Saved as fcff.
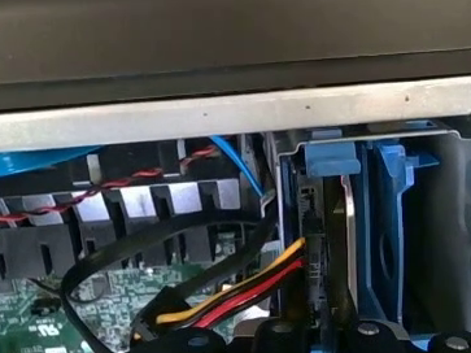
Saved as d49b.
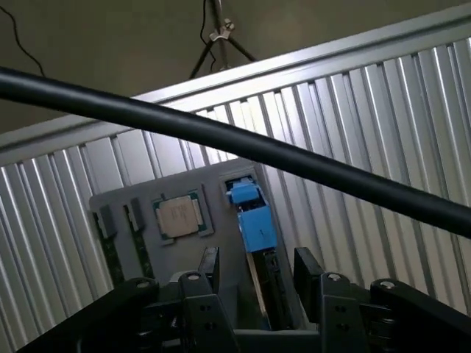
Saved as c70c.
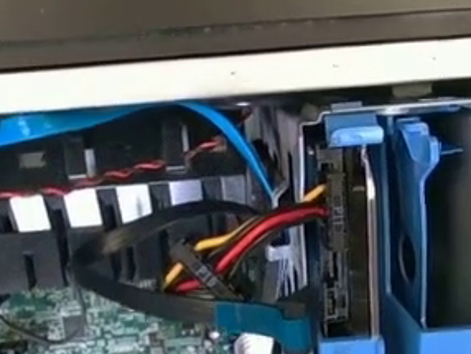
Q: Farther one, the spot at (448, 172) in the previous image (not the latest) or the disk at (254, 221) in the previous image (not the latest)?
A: The spot at (448, 172) in the previous image (not the latest)
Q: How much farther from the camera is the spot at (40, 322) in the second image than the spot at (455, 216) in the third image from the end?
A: 15.9 centimetres
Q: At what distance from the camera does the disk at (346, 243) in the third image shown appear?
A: 20.2 centimetres
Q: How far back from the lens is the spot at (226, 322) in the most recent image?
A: 16.4 centimetres
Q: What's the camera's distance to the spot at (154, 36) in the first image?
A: 13.5 centimetres
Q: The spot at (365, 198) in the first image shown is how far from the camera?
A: 20.5 centimetres
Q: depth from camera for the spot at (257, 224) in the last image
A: 17.2 centimetres
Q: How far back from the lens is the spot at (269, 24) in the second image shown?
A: 112.2 centimetres
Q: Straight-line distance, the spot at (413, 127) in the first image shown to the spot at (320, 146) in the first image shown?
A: 3.1 centimetres
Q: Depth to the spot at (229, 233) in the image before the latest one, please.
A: 33.4 centimetres
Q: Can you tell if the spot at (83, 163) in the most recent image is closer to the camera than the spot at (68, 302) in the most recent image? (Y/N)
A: Y
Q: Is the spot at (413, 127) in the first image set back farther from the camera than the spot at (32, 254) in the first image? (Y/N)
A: N
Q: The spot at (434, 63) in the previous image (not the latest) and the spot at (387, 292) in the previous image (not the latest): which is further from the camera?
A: The spot at (434, 63) in the previous image (not the latest)
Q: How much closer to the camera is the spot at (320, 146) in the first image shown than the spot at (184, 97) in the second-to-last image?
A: 17.5 centimetres
